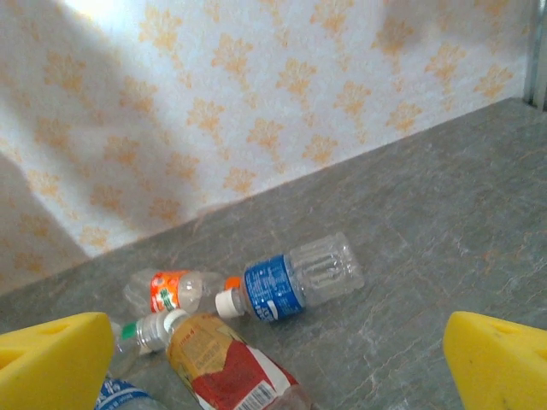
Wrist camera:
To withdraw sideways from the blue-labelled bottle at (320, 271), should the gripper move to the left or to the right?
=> left
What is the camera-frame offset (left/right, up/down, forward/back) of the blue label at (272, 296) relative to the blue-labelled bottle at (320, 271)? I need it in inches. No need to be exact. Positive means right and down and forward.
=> [-2, 1, 0]
